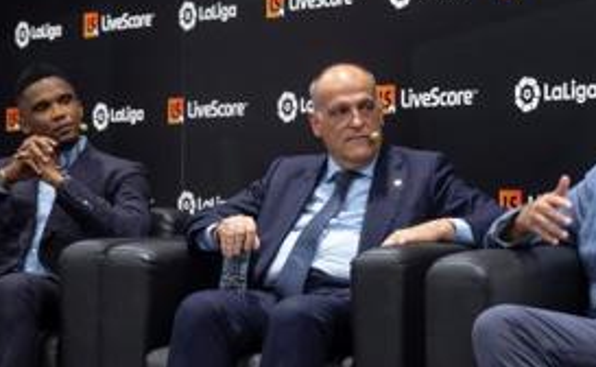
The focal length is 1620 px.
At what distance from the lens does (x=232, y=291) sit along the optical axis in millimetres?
3908

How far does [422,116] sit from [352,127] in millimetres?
590

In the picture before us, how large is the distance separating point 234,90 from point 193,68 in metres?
0.24

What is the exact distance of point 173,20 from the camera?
18.3 feet

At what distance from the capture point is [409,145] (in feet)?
15.5

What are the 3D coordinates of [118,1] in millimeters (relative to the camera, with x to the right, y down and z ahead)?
(-634, -647, 5814)

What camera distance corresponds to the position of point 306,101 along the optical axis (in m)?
5.07

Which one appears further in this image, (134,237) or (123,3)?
(123,3)

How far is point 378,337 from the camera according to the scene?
3542 millimetres

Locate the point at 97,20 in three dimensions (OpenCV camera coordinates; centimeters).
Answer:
(-72, -59, 590)

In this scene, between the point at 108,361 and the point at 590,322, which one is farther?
the point at 108,361

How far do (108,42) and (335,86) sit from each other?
6.29ft

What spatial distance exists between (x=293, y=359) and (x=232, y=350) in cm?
24

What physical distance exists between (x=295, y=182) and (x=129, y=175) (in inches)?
25.5

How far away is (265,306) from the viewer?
3929 mm

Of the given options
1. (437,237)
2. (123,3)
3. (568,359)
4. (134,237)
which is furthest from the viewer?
(123,3)

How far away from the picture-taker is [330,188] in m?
4.23

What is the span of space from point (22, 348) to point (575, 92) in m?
1.59

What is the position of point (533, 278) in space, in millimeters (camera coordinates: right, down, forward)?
(503, 203, 3438)

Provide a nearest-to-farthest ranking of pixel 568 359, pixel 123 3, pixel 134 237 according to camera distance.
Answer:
pixel 568 359
pixel 134 237
pixel 123 3

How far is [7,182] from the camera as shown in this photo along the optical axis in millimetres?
4625

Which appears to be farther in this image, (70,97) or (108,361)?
(70,97)

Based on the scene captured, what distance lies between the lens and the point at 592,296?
11.5ft
